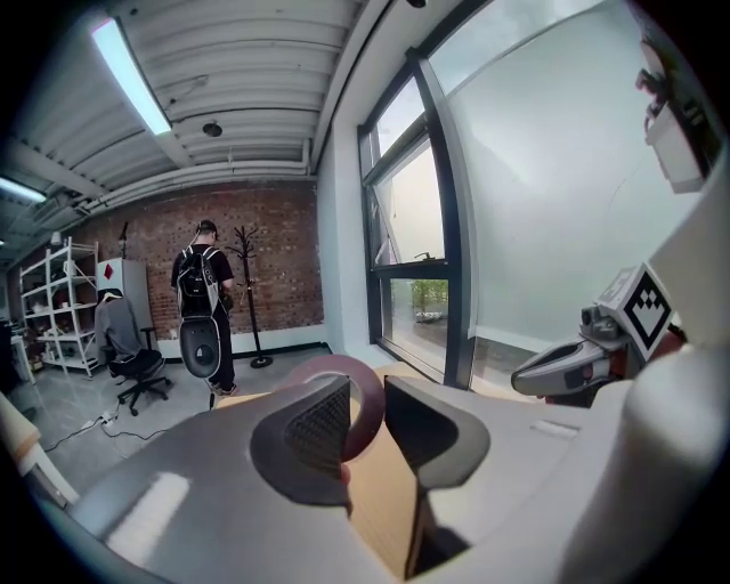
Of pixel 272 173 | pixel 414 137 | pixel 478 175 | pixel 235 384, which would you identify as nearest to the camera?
pixel 478 175

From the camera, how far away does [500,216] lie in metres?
0.555

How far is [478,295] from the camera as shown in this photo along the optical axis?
0.697 metres

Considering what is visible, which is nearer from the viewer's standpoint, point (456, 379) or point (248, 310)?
point (456, 379)

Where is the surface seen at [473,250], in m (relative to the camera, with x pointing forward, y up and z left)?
(0.672, 0.177, -0.484)

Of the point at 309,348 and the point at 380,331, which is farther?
the point at 309,348

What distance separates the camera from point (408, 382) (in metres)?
0.091

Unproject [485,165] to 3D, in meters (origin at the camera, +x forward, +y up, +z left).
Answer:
(0.552, 0.539, -0.524)

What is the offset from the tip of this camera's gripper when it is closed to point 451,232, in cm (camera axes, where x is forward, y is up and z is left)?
(56.0, 30.4, -36.5)

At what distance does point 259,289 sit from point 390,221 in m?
1.956

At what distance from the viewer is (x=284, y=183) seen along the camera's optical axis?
2.206m

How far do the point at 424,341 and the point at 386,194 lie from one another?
1269 mm

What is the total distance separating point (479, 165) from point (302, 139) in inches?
91.80

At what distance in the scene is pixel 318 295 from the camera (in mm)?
2555

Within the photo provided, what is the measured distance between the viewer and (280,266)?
2.294 metres

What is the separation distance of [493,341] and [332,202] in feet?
5.312

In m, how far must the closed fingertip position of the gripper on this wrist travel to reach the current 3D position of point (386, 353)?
1.405

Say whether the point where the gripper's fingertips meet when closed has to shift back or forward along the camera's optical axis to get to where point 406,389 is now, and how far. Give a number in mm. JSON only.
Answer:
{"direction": "back", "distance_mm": 24}

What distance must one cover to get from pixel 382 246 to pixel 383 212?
312mm

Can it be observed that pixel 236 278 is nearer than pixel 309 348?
Yes

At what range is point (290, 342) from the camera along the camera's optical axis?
7.953ft

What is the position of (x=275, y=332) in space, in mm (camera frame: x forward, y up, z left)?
(2328, -622, 1305)

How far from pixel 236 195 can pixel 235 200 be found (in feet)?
0.236

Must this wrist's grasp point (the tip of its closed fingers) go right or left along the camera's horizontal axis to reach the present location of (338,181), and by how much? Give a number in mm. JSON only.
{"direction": "left", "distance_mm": 240}

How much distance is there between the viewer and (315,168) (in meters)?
2.237

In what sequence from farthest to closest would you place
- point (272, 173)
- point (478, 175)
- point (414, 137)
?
point (272, 173) → point (414, 137) → point (478, 175)

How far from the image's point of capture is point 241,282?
208.9 centimetres
